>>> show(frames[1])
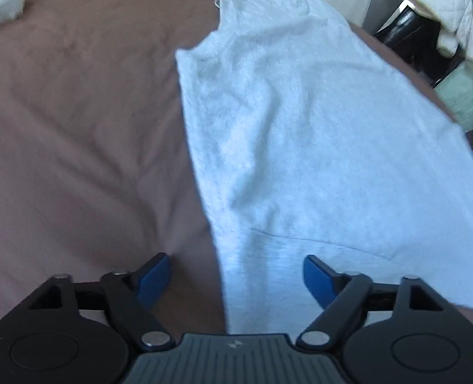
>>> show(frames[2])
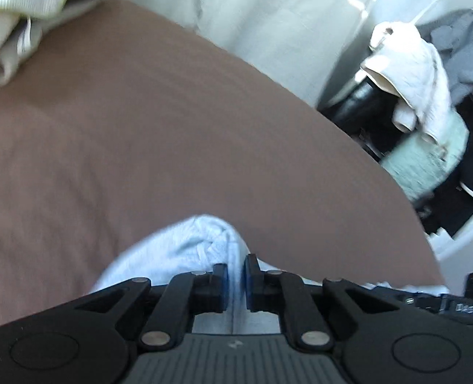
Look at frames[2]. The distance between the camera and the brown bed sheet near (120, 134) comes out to 8.9 in.
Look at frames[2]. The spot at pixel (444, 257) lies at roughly 97.6 in from the camera.
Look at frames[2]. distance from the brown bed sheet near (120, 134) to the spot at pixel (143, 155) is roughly 1.2 in
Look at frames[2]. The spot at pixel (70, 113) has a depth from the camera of 8.0 in.
